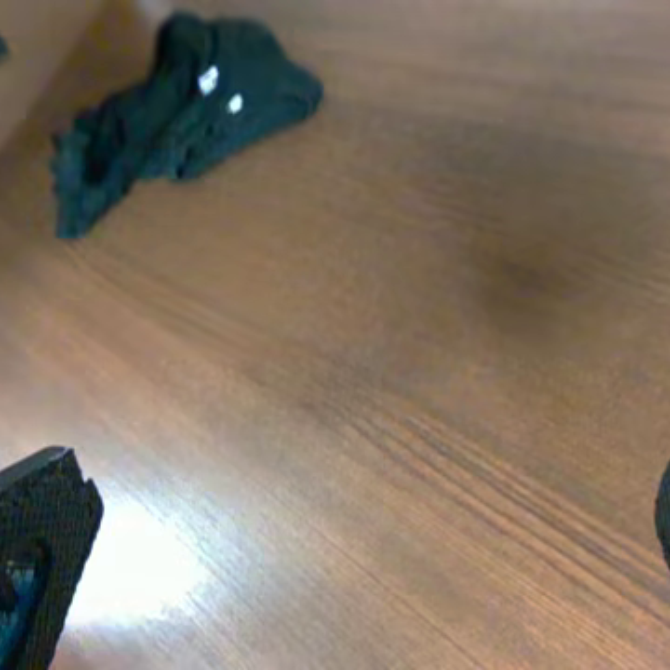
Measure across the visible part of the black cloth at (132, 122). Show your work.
Real size ≈ 29.7 cm
Opposite edges: (53, 165), (278, 46)
Size in pixels = √((278 − 53)² + (165 − 46)²) = 255 px
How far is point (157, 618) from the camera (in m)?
0.446
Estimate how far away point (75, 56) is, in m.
0.906
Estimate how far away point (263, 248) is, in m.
0.554
